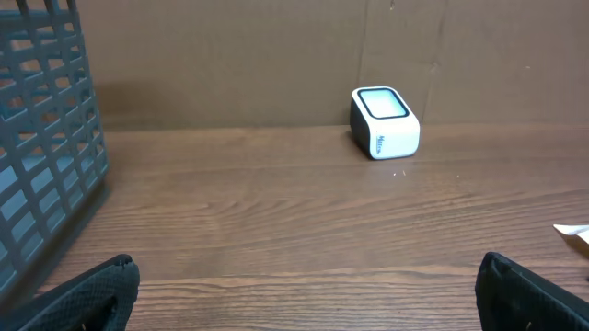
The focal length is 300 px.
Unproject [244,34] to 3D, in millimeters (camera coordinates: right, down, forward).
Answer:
(-93, -239, 538)

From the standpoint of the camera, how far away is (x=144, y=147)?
1.762 ft

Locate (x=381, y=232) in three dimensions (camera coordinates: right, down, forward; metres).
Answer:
(0.099, 0.076, 0.346)

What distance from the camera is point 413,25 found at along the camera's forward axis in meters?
0.54

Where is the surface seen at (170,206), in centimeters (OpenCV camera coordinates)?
(-16.3, 5.2, 38.9)

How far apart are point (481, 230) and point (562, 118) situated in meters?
0.49

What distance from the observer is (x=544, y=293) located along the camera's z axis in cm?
6.7

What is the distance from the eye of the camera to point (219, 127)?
621 mm

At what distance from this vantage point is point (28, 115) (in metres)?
0.25

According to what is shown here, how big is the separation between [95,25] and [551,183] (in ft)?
2.57

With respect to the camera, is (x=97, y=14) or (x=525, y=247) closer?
(x=525, y=247)

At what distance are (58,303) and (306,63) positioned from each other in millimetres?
554

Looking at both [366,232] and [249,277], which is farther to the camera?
[366,232]

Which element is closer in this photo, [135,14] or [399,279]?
[399,279]

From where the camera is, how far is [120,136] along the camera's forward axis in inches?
22.92

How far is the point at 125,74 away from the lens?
568 mm

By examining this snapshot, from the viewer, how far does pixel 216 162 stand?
1.601 feet

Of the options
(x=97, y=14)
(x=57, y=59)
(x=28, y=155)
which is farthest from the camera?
(x=97, y=14)

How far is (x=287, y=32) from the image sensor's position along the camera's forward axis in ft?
1.77

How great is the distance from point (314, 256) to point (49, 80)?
1.008 feet

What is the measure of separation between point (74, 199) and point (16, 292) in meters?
0.10

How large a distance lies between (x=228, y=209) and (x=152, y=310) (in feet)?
0.48

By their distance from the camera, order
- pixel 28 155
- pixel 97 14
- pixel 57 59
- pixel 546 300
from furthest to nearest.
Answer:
1. pixel 97 14
2. pixel 57 59
3. pixel 28 155
4. pixel 546 300
